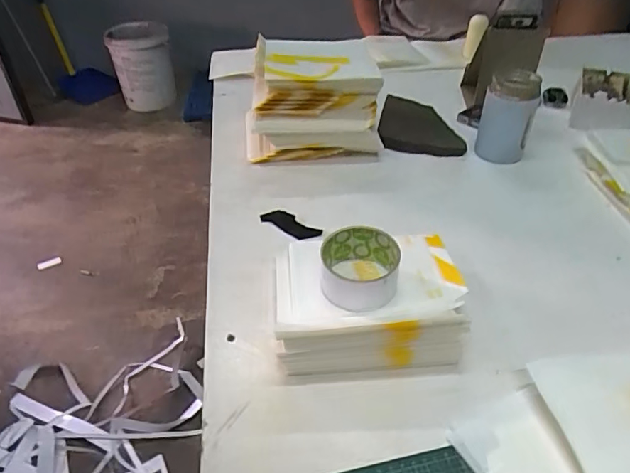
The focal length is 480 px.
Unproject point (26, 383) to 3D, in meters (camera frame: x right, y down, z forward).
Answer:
(-0.763, 0.389, 1.262)

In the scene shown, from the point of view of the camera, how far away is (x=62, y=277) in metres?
1.67

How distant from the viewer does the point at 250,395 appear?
464 mm

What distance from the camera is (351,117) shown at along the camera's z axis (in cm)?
77.7

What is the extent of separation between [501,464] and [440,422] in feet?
0.19

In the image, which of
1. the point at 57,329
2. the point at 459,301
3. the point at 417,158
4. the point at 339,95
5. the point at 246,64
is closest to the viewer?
the point at 459,301

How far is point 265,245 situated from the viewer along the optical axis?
2.065ft

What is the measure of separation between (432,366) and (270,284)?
19.8 cm

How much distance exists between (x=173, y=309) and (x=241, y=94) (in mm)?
745

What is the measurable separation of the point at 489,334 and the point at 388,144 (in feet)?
1.42

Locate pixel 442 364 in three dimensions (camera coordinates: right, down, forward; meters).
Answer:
(0.129, 0.129, 0.490)

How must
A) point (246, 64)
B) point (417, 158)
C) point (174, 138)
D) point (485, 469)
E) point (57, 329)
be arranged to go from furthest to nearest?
point (174, 138)
point (57, 329)
point (246, 64)
point (417, 158)
point (485, 469)

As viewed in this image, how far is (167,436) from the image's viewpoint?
1.12 meters

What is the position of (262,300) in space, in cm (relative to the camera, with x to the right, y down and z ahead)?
(-6.0, 7.2, 54.2)

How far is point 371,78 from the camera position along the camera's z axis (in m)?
0.75

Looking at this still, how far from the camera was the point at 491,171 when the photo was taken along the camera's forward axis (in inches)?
30.74

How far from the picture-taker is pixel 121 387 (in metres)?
1.25

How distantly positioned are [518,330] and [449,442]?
16.0 centimetres

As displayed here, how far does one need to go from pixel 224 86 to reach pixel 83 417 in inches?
34.26

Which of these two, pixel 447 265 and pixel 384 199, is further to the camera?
pixel 384 199

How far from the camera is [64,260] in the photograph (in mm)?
1710

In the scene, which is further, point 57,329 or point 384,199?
point 57,329

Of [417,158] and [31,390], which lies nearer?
[417,158]
